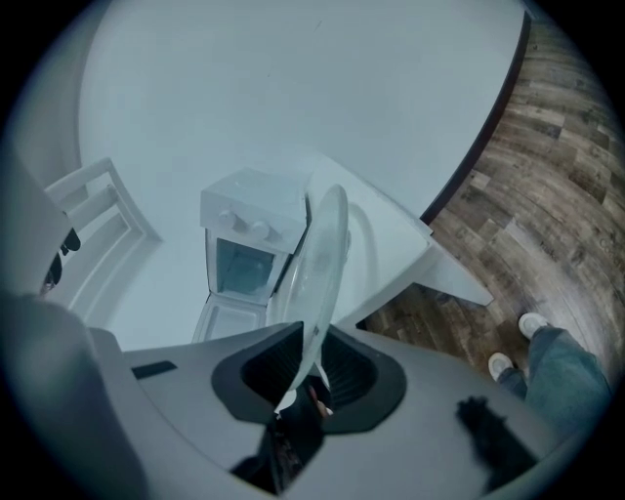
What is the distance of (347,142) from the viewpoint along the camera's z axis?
51.1 centimetres

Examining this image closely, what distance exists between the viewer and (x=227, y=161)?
52.3 cm

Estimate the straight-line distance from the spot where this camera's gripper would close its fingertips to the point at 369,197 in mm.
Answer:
151

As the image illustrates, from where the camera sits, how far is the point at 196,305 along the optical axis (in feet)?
2.063

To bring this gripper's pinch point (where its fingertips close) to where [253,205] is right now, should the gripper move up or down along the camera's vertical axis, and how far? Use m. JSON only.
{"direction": "up", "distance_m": 0.149}

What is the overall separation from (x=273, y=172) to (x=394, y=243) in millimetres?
618

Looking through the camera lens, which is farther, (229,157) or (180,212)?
(180,212)

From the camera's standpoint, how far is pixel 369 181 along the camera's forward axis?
0.622 m

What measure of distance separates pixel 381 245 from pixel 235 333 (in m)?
0.558

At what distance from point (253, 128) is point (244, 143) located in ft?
0.227

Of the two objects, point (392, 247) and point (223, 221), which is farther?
point (223, 221)

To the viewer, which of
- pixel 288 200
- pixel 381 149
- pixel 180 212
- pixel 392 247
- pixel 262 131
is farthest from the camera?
pixel 180 212

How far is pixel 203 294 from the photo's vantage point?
2.243ft

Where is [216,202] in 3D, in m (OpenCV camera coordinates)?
(-0.205, -0.102, 0.265)

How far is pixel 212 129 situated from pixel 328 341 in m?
0.784

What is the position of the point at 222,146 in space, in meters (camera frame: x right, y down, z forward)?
(-0.389, -0.440, 0.480)

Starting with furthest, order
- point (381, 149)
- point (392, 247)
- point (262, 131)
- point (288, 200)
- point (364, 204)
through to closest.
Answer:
point (381, 149)
point (262, 131)
point (288, 200)
point (364, 204)
point (392, 247)

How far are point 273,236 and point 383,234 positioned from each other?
260mm

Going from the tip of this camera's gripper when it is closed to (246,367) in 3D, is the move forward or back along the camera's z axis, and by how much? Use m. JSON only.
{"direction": "back", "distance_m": 0.055}

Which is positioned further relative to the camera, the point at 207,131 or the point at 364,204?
the point at 207,131

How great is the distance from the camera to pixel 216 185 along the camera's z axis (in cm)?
27.8

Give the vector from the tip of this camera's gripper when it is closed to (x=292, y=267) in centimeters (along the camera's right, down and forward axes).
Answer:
(-5.9, -0.9, 31.5)

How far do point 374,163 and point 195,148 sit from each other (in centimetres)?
79.5

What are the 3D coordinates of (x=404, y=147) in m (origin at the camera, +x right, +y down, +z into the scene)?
(0.401, -0.466, 0.520)

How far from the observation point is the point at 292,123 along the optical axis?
1.498 feet

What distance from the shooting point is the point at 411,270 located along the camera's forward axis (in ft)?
0.321

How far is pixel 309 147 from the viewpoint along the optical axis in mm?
523
